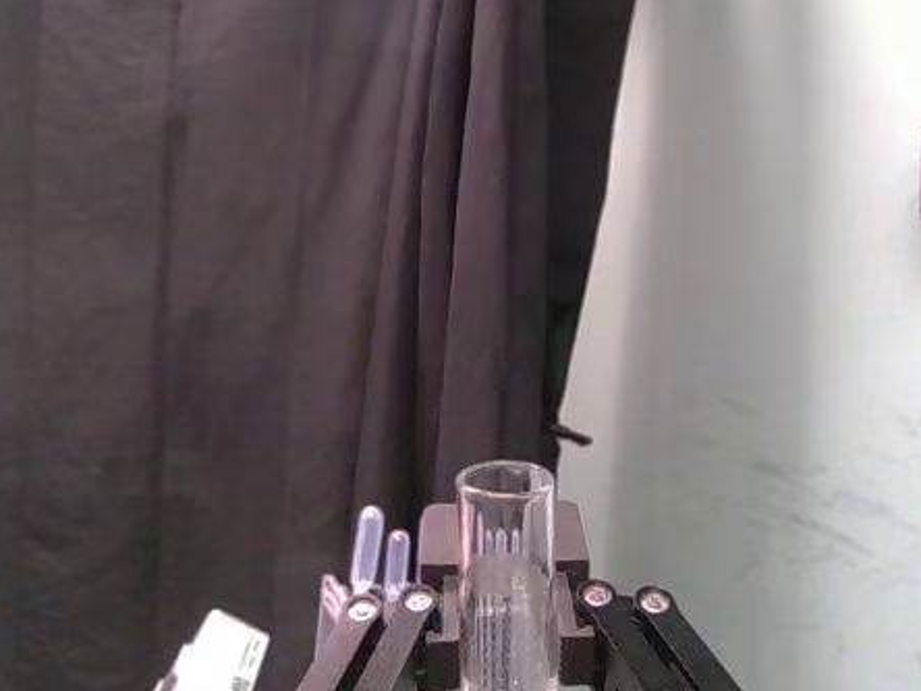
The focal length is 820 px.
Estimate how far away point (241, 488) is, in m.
1.16
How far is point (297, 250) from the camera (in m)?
1.18
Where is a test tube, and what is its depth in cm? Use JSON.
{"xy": [519, 561], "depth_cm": 14.5}
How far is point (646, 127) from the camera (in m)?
1.31
